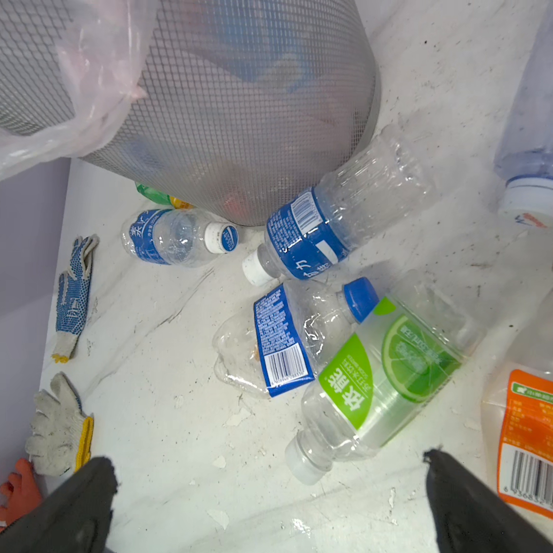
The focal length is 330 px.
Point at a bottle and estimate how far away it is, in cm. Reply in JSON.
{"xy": [360, 200], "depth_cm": 23.2}
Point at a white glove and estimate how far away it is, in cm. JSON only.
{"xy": [58, 445], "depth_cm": 52.4}
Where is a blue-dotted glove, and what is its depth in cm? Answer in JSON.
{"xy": [74, 278], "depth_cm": 57.5}
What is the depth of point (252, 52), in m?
0.18
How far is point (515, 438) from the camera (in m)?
0.18
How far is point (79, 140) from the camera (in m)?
0.15
